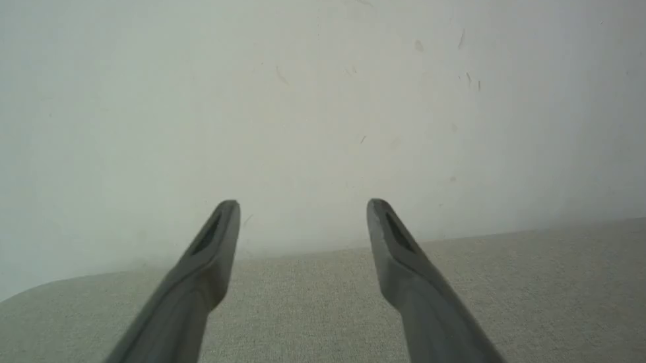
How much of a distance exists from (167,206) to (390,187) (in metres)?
0.374

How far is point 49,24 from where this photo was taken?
1.263 ft

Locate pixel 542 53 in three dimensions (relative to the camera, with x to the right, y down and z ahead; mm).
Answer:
(346, -201, 497)

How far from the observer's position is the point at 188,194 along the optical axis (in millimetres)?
524

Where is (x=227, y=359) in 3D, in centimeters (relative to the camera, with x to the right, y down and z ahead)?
(-8.1, 15.1, 28.1)

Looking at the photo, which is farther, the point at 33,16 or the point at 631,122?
the point at 631,122

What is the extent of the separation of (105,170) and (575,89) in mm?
772

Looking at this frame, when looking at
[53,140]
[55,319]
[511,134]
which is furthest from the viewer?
[511,134]

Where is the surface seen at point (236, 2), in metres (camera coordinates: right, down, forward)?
(-0.113, -0.235, 0.406)

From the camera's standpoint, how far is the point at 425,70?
0.482m

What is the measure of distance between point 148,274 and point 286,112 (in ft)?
0.953

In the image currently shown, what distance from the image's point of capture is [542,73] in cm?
51.2

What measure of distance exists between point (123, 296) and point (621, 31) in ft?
2.711

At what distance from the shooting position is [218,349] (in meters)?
0.293

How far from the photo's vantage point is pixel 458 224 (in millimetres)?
618

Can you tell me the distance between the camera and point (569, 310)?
0.914 feet

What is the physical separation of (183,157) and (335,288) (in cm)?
30.7

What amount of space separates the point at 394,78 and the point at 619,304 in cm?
36.2

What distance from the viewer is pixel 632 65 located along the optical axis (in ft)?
1.734

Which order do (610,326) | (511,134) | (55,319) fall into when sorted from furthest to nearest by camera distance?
(511,134) > (55,319) > (610,326)

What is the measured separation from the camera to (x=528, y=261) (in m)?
0.344

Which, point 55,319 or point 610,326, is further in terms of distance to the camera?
point 55,319
